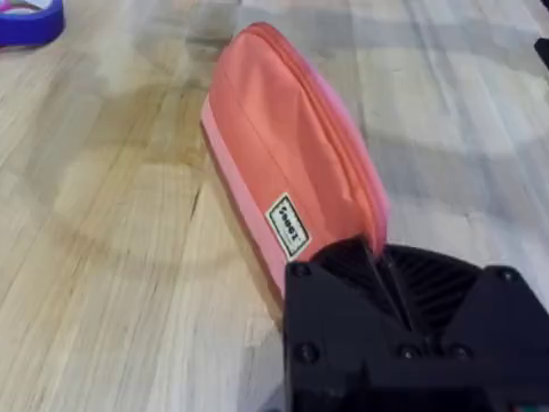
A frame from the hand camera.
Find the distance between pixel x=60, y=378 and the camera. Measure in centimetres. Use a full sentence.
Pixel x=60, y=378 has a depth from the camera of 21.6 cm.
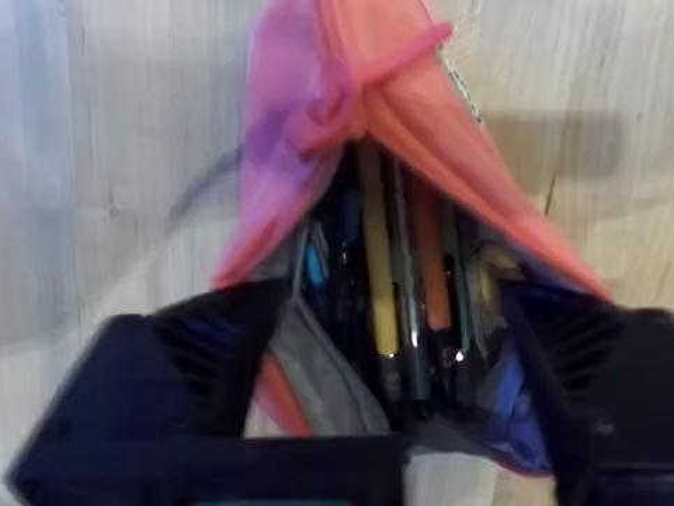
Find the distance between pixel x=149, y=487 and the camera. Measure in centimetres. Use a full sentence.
Pixel x=149, y=487 has a depth from the camera of 11.3 cm.
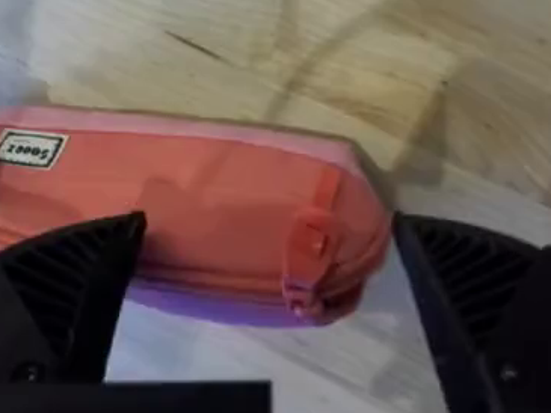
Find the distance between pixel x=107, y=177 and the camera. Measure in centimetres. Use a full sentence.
Pixel x=107, y=177 has a depth from the camera of 23.9 cm.
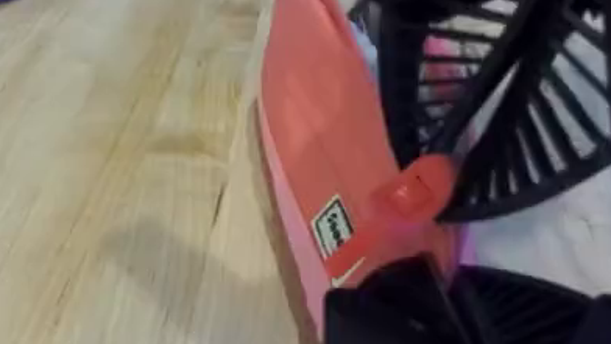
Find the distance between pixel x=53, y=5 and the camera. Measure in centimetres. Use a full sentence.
Pixel x=53, y=5 has a depth from the camera of 40.7 cm.
